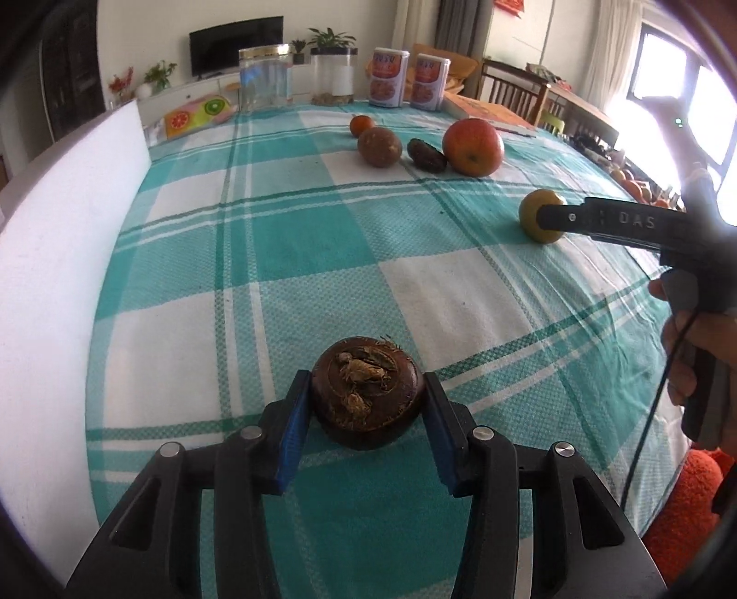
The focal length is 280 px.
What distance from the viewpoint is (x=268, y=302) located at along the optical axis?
0.496 ft

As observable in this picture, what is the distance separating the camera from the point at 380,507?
95mm

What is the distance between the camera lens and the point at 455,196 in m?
0.237

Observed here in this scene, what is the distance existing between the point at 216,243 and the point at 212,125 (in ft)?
1.035

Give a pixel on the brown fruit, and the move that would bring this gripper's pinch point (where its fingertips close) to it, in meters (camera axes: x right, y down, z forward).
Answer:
[367, 396], offset (0.001, -0.002, -0.032)

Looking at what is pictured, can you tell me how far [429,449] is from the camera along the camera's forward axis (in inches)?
4.40

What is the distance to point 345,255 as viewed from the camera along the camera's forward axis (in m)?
0.178

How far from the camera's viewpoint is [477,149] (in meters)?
0.238

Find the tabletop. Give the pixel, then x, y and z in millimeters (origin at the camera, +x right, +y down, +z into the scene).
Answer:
(300,240), at (-43, -43, 184)

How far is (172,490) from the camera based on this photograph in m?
0.048

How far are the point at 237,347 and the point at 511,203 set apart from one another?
276 millimetres

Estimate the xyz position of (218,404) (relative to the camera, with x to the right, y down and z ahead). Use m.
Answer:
(-0.068, 0.046, 0.115)

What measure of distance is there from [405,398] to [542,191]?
21.7 cm

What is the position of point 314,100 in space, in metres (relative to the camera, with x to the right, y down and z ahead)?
(-0.091, -0.371, 0.413)

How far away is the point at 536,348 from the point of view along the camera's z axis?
0.146m

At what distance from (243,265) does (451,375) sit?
137mm

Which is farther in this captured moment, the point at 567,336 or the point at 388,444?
the point at 567,336

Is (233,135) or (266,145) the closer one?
(266,145)

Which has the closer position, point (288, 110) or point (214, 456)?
point (214, 456)
